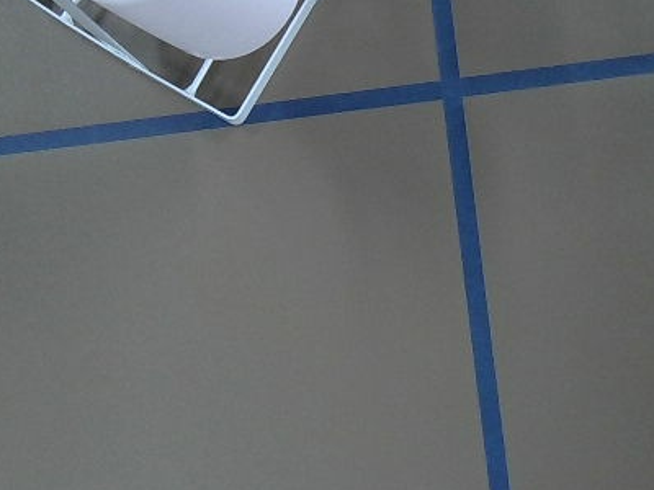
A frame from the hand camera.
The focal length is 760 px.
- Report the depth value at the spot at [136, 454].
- 39.4 cm
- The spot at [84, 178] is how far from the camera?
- 40.2 cm
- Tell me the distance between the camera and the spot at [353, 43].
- 39.4 cm
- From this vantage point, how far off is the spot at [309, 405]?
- 38.8 cm
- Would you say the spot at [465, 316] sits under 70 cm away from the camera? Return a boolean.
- true
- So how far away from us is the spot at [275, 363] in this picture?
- 39.0 cm
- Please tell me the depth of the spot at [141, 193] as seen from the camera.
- 39.9 cm
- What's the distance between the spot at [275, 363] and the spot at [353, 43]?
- 17.0 cm
